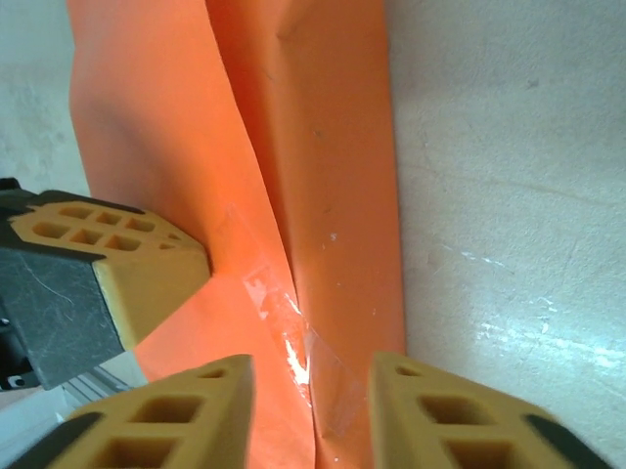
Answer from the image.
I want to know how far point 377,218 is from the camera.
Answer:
That's 15.0 centimetres.
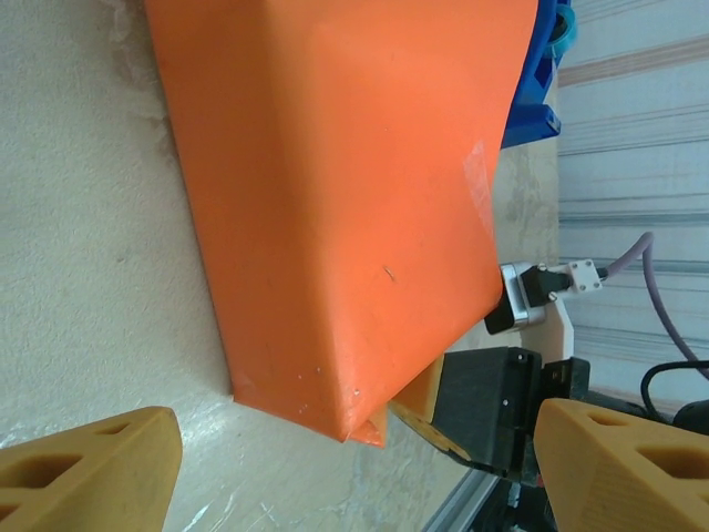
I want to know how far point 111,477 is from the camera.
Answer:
That's 7.0 centimetres.
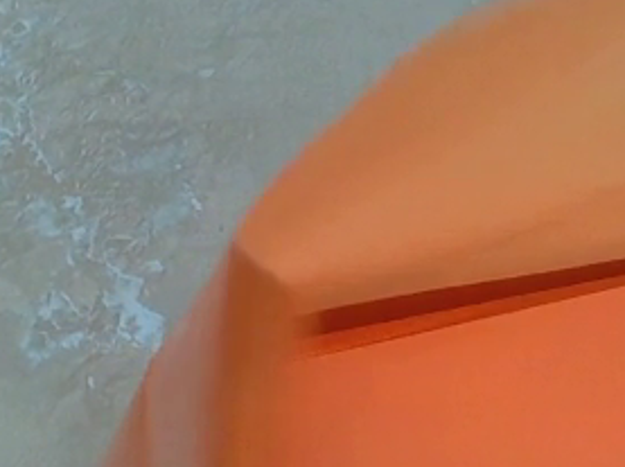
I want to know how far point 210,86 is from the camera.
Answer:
That's 29.3 centimetres.
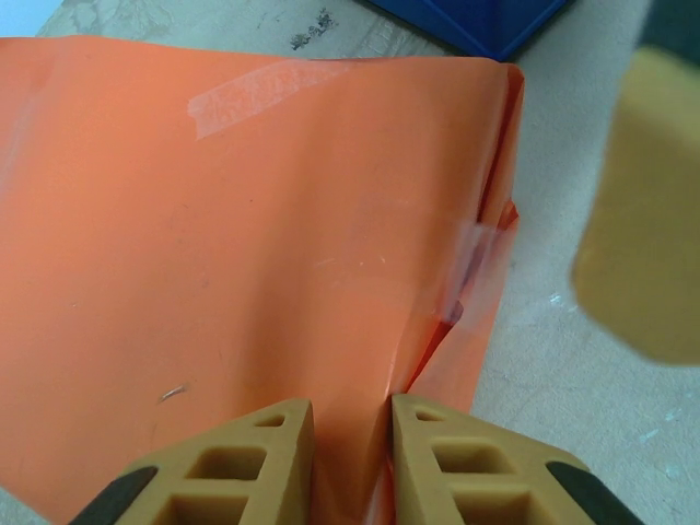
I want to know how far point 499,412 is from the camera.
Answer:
That's 13.8 centimetres.
